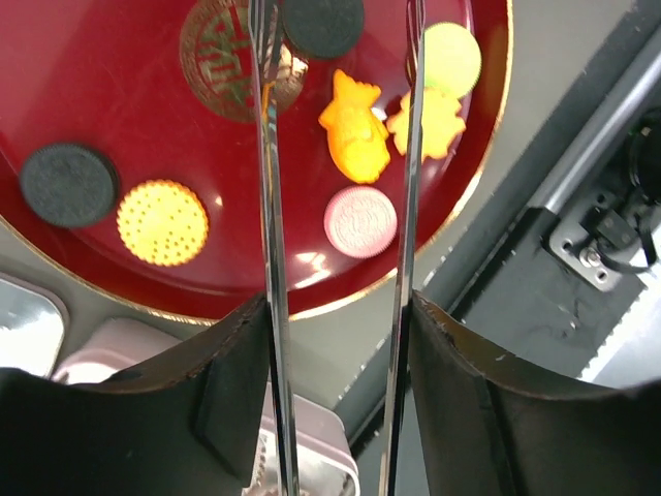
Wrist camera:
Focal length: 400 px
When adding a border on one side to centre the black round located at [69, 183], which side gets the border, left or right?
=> left
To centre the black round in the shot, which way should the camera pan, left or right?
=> left
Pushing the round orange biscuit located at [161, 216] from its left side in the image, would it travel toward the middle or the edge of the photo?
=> the middle
